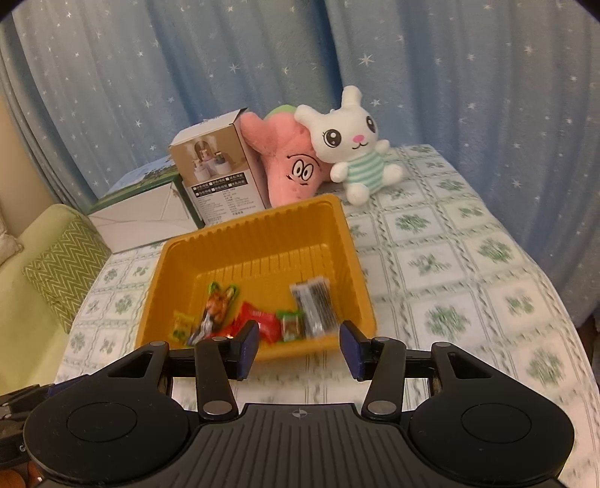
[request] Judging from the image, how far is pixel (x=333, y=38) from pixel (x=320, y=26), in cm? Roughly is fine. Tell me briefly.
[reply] Around 4 cm, point to point.
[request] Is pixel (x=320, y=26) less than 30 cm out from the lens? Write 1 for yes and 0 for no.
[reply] 0
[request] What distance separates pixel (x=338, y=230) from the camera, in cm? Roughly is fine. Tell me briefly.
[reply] Its depth is about 32 cm.
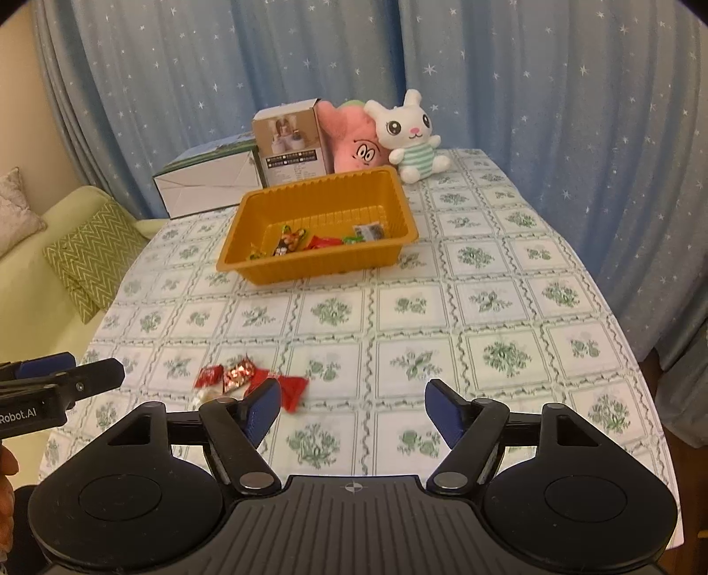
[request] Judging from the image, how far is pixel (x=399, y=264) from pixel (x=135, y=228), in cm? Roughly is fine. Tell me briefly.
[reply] Around 128 cm, point to point.
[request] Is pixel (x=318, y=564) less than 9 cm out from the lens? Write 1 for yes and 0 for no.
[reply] 1
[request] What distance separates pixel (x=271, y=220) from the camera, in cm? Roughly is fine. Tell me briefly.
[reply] Its depth is about 58 cm.
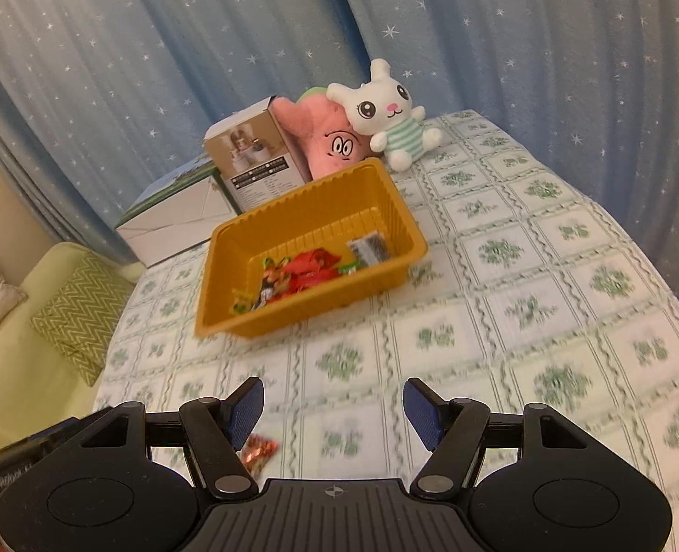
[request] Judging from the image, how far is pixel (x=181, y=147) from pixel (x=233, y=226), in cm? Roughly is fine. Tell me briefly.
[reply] Around 59 cm, point to point.
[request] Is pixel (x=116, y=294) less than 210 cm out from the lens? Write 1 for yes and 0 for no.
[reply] 1
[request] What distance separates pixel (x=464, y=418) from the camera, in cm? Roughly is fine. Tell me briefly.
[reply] Its depth is about 8 cm.
